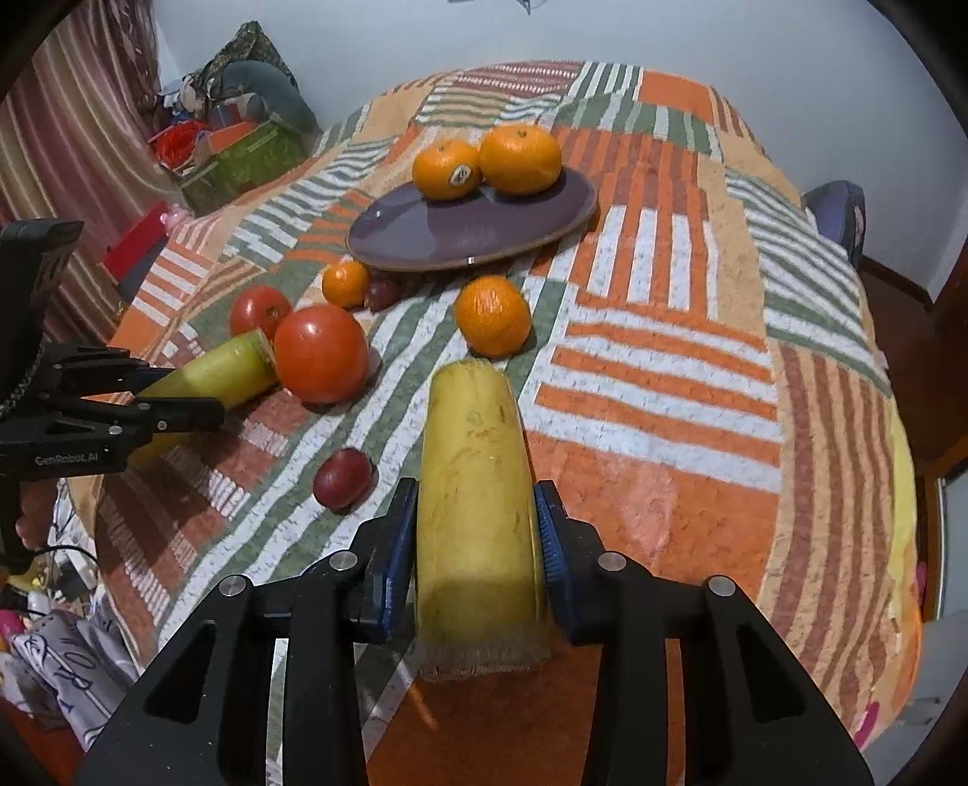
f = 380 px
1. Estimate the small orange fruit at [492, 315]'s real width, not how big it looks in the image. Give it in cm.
3.2 cm.
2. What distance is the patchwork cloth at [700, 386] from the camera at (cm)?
14.8 cm.
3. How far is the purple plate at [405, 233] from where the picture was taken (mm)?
264 mm.
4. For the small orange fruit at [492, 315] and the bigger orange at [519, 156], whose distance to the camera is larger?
The bigger orange.
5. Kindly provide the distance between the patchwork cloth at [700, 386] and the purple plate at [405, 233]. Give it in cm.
23.0 cm.
